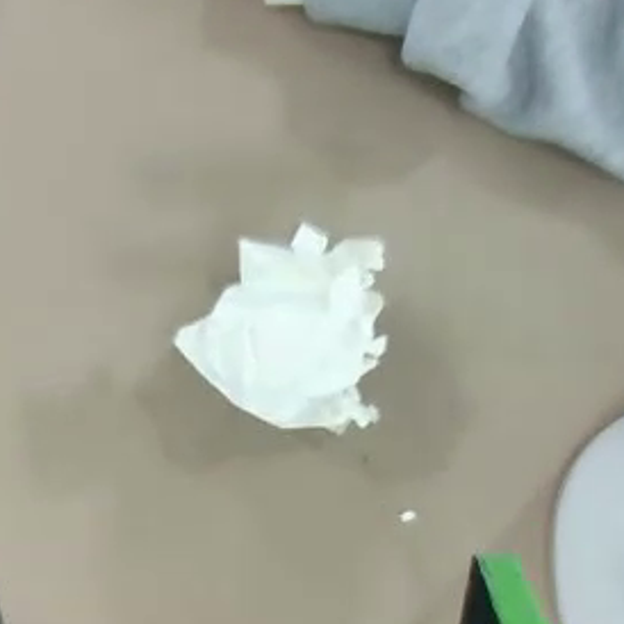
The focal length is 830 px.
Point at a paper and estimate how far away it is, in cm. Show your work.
Position in the image: (285, 345)
Edge pixels: (270, 421), (292, 240)
Size in the image = √((292 - 270)² + (421 - 240)²) = 182 px
Physical size ≈ 6.1 cm
Distance from the camera = focal length · physical size / size in the image = 830 · 6.1 / 182 = 27.8 cm
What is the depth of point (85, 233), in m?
0.299
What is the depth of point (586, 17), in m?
0.253
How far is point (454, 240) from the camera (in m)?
0.311
